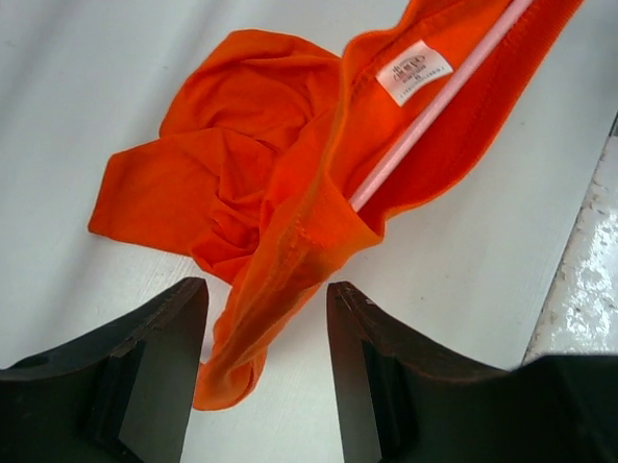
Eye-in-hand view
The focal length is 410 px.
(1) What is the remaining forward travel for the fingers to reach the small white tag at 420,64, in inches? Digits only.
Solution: 3
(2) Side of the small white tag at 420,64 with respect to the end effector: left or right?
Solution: right
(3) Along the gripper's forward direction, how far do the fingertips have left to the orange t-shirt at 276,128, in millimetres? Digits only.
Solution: 280
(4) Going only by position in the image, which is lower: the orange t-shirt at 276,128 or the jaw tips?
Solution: the jaw tips
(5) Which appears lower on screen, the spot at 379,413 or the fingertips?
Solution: the spot at 379,413
